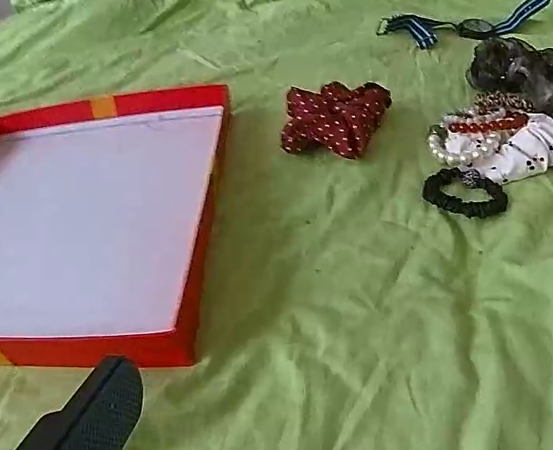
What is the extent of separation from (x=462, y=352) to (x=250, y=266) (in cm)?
13.4

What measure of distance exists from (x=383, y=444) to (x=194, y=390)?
0.310ft

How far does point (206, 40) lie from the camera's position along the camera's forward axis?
565 mm

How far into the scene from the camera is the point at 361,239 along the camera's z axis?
302 mm

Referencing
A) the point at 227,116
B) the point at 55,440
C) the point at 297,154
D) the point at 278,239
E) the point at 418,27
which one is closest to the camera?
the point at 55,440

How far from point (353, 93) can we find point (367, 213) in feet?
0.372

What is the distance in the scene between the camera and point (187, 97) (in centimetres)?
42.8

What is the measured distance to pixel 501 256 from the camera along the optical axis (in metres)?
0.273

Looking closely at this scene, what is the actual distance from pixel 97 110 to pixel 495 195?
35.6 cm

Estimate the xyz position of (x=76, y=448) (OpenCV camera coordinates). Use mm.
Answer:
(-39, 41, 80)

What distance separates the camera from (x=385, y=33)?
51.2cm

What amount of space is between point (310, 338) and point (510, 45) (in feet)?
0.997

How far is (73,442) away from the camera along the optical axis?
0.262 ft

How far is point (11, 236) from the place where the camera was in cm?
33.9

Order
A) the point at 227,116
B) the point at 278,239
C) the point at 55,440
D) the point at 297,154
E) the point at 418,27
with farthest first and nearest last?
the point at 418,27
the point at 227,116
the point at 297,154
the point at 278,239
the point at 55,440

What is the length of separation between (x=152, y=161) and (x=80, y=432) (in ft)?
1.052

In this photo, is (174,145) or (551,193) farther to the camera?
(174,145)

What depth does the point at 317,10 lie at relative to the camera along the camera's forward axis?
55.8 cm

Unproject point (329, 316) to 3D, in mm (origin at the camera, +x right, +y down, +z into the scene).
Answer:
(28, 49, 258)

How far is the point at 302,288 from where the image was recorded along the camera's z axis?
27.8 cm

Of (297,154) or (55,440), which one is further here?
(297,154)

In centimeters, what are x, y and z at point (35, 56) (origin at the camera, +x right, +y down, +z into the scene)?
(-33.6, -22.3, 58.5)
